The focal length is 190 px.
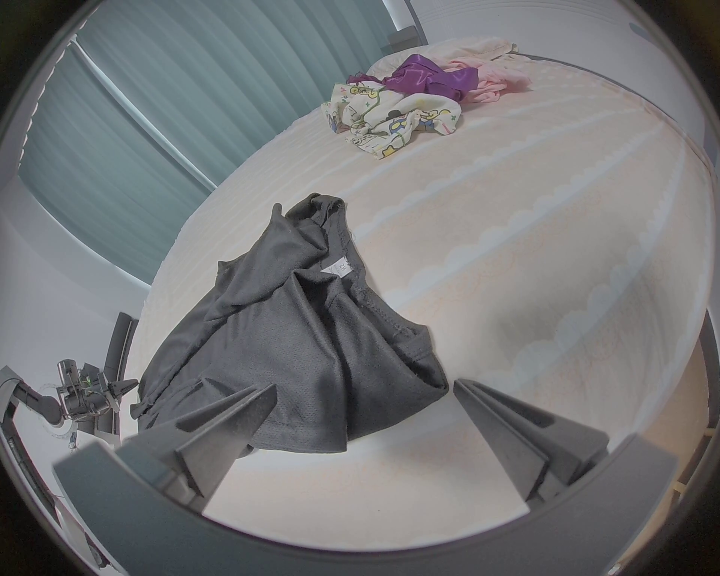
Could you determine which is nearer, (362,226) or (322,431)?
(322,431)

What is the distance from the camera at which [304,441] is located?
0.093 m

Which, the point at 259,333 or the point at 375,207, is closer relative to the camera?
the point at 259,333

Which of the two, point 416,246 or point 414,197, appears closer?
point 416,246

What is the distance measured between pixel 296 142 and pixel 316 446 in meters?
0.717

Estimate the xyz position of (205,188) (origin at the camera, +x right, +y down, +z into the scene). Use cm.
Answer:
(-128.2, -83.2, 124.3)

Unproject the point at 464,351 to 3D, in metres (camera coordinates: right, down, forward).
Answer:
(0.058, 0.035, 0.097)

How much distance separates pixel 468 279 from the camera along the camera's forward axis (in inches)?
4.48

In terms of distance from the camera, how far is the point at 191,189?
47.12 inches

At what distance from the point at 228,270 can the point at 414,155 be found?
27.2 centimetres

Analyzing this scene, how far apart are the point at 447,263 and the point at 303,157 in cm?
41.0

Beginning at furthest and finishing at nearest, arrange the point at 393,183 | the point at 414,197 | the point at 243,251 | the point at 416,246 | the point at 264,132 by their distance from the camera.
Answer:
the point at 264,132, the point at 243,251, the point at 393,183, the point at 414,197, the point at 416,246

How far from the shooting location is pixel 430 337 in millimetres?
109

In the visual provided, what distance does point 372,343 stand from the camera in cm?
11.1

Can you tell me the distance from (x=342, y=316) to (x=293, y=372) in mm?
51

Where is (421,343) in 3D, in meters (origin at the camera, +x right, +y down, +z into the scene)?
(0.034, 0.030, 0.101)

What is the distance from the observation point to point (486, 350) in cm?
9.2

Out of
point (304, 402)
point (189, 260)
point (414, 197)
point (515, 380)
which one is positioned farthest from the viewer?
point (189, 260)

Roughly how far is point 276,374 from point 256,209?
338mm

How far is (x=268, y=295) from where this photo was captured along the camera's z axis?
18.1 centimetres

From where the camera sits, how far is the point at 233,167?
121.0 centimetres

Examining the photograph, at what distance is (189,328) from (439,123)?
465 millimetres

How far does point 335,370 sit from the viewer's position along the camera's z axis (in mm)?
109
